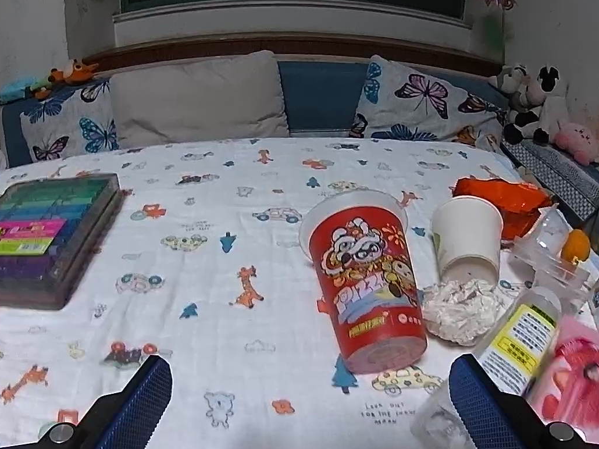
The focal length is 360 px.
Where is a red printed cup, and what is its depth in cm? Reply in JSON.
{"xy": [352, 235], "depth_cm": 24.8}
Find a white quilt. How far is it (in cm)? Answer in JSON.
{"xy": [264, 401], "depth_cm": 22.4}
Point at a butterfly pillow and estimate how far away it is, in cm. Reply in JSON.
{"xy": [403, 104], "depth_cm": 114.9}
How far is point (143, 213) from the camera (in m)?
0.402
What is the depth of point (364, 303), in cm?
21.9
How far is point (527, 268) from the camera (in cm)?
34.2
